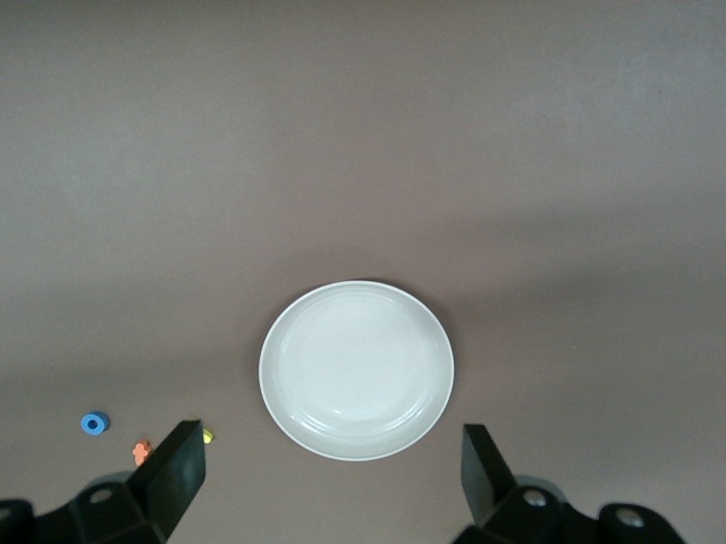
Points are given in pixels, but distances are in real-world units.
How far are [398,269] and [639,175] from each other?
255mm

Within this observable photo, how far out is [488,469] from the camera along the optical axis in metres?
0.12

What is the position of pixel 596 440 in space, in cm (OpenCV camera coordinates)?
(26.1, 18.9, 49.3)

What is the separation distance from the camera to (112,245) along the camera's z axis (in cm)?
43.7

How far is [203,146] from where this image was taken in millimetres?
418

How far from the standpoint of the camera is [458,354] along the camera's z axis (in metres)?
0.47

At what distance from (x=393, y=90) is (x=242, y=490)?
0.46 metres

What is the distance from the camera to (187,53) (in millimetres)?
399

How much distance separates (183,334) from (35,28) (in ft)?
1.02

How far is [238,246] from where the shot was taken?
439 mm

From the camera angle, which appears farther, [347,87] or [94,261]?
[94,261]

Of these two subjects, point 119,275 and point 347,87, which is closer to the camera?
point 347,87

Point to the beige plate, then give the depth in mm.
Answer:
(356,371), 468 mm

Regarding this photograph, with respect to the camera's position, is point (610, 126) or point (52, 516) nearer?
point (52, 516)

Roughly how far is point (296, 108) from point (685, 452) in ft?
1.87

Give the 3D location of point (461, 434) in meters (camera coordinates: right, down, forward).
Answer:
(0.107, 0.180, 0.490)

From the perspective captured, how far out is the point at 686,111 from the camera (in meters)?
0.42

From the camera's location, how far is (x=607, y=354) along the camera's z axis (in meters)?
0.47
